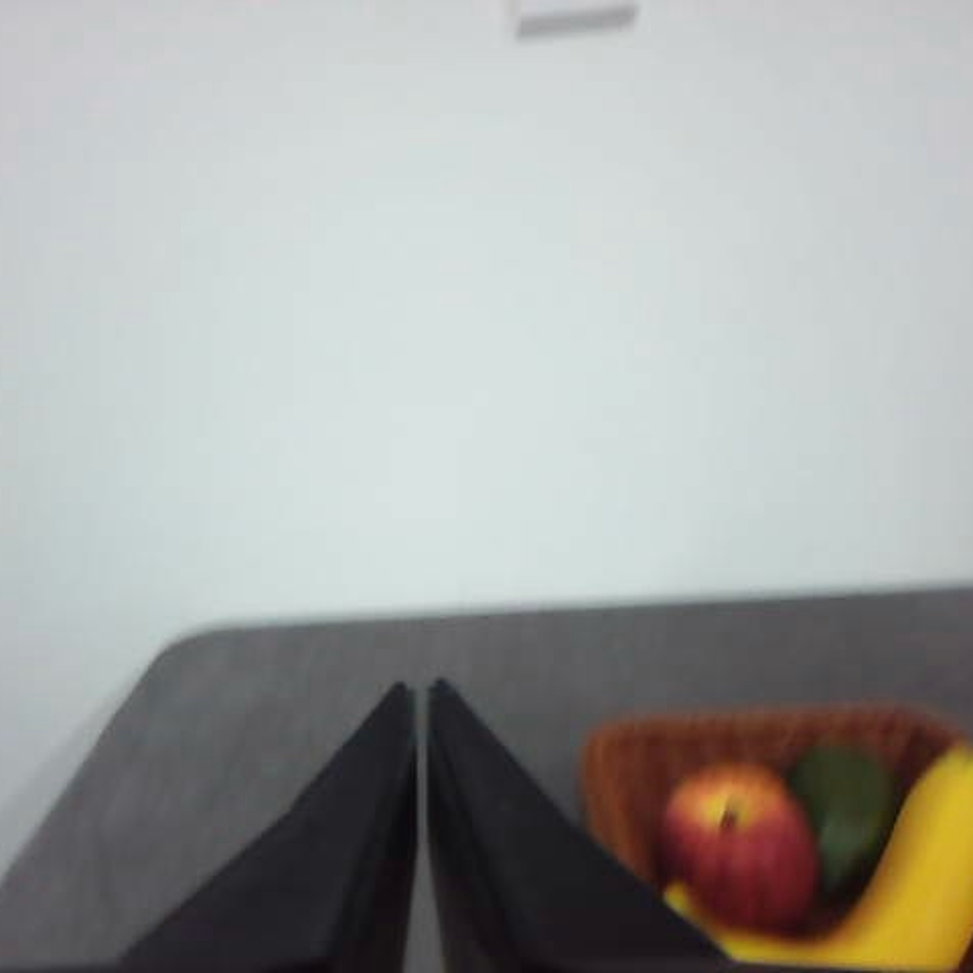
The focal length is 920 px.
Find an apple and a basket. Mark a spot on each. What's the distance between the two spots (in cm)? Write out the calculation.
Apple: pixel (734, 826), depth ~ 40.0 cm
Basket: pixel (635, 759), depth ~ 49.1 cm
Offset in the image plane ~ 2.2 cm
Depth offset = 49.1 - 40.0 = 9.1 cm
Straight-line distance = sqrt(offset in the image plane**2 + depth offset**2) = sqrt(2.2**2 + 9.1**2) = 9.4 cm
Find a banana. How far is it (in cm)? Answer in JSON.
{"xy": [915, 921], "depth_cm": 36.5}
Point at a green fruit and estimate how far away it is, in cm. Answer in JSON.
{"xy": [846, 791], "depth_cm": 43.5}
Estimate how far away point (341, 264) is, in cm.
69.2
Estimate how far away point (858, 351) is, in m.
0.719
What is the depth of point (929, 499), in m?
0.761
